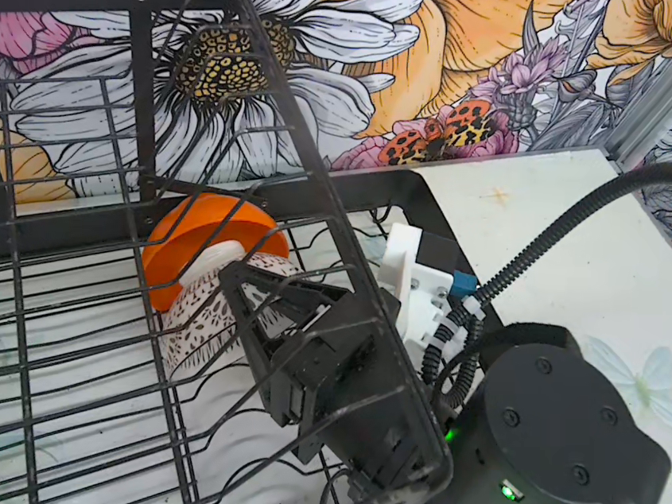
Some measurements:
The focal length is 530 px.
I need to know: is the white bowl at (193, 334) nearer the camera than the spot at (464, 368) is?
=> No
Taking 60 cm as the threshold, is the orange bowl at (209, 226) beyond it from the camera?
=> No
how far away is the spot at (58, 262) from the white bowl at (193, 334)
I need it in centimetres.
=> 15.3 cm
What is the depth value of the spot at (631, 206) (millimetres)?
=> 674 mm
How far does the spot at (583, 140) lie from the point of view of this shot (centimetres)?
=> 74.7 cm
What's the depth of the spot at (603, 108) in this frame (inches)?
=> 27.5 in
